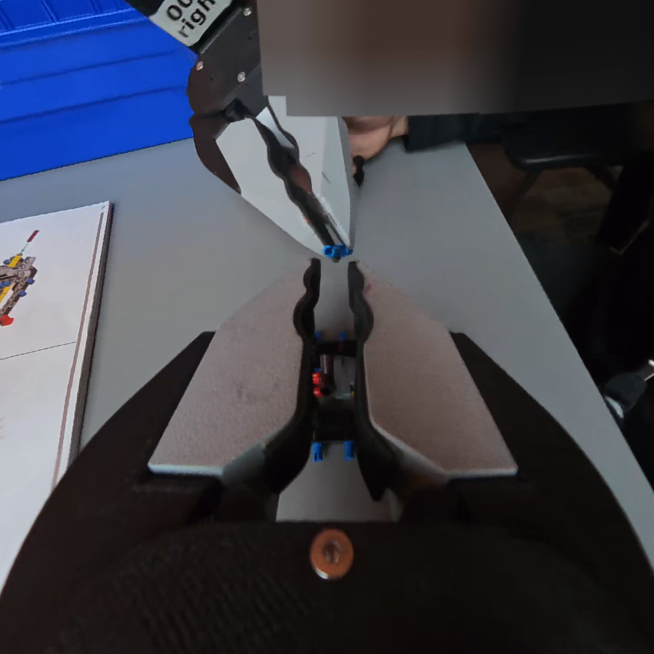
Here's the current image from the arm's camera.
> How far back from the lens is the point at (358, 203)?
It's about 28cm away.
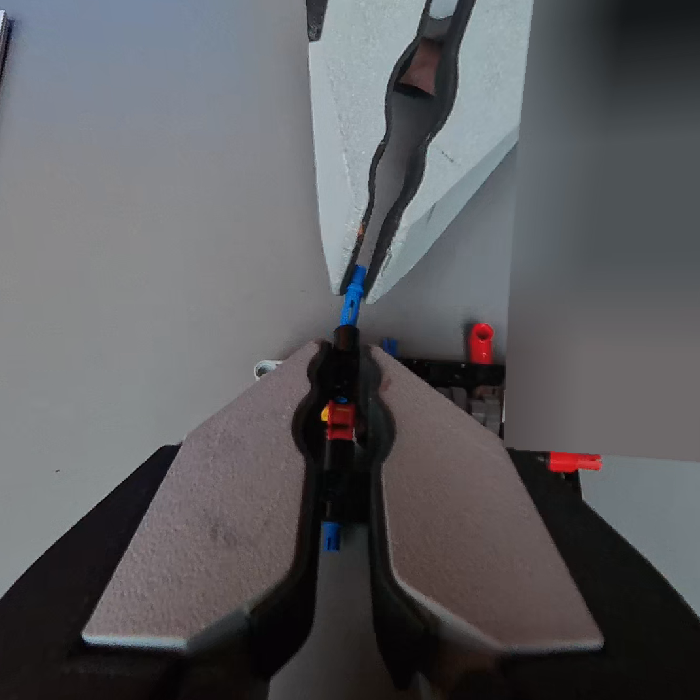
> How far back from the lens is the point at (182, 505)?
It's about 8cm away.
